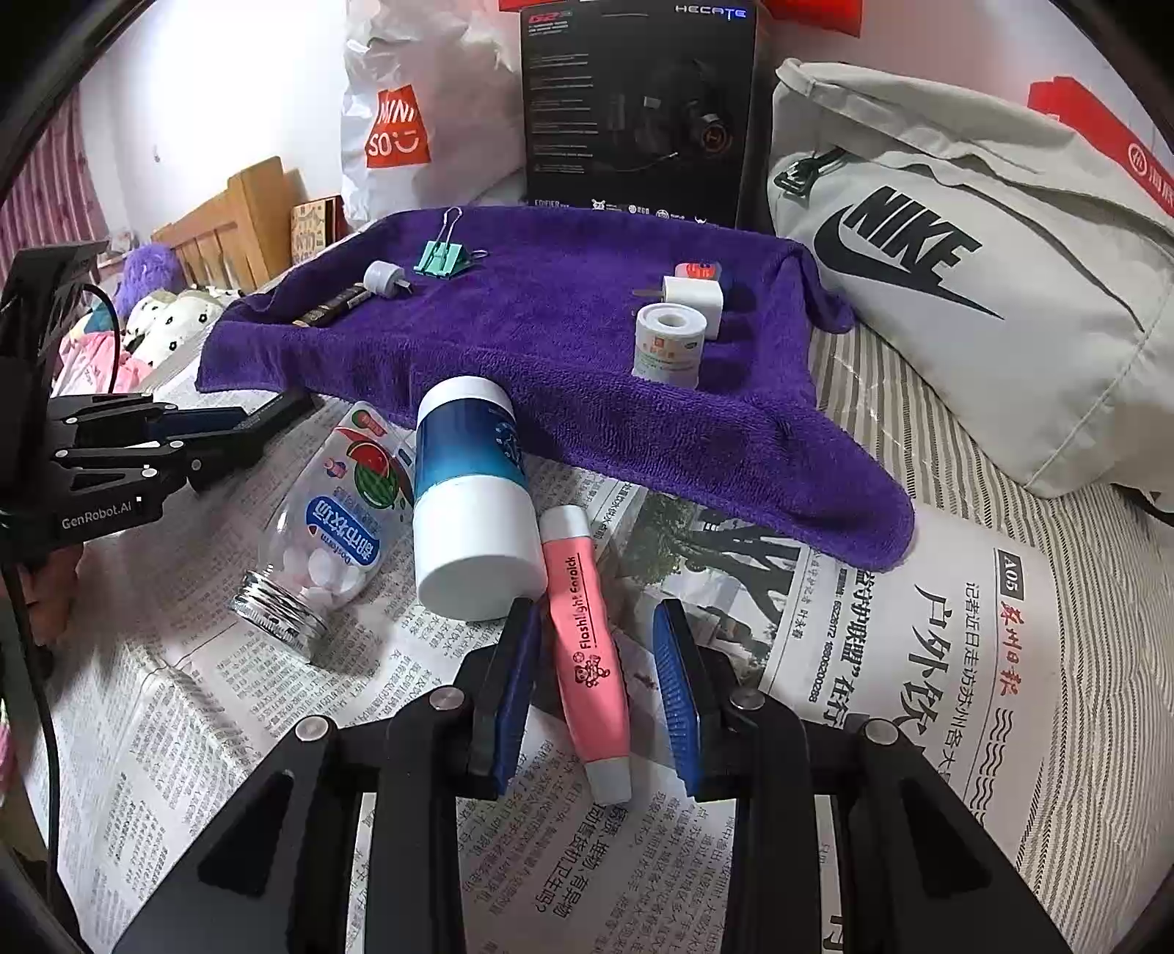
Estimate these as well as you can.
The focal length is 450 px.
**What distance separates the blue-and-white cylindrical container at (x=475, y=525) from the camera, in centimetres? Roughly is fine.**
11 cm

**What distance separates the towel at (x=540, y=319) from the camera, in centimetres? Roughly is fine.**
23 cm

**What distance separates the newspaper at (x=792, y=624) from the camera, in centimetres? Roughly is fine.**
12 cm

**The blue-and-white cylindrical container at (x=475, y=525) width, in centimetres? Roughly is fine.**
3 cm

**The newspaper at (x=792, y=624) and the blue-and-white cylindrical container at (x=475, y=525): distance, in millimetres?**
95 mm

